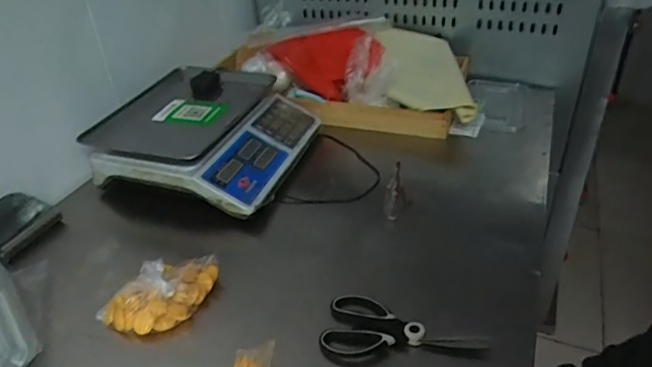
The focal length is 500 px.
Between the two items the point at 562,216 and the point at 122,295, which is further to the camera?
the point at 562,216

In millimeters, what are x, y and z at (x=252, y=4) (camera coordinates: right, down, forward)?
(-184, -449, 1247)

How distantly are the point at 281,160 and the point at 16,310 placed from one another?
459mm

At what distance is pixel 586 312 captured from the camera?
1777mm

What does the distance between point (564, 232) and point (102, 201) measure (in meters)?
1.151

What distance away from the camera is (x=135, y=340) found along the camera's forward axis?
0.635 meters

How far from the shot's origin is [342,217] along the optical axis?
0.792 metres

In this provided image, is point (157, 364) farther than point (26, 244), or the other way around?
point (26, 244)

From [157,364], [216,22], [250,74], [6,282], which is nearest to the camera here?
[6,282]

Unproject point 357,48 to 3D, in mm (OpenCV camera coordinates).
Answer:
(61, -266, 977)

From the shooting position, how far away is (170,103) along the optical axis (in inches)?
36.20

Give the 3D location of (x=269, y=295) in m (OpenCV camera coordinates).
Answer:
(-0.080, 0.158, 0.700)

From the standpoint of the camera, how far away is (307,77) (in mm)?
1006

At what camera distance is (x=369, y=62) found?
3.313 ft

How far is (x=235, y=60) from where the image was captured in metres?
1.182

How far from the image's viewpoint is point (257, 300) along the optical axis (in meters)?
0.689

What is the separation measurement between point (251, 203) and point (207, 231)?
5.99 inches

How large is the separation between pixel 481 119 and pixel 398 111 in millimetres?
174

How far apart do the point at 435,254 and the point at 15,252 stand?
2.174 feet

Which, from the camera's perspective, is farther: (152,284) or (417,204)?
(417,204)

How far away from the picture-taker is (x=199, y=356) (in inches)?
24.69

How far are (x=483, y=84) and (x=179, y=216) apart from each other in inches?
29.53

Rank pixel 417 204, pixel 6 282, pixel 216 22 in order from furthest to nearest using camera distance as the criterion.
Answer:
pixel 216 22, pixel 417 204, pixel 6 282
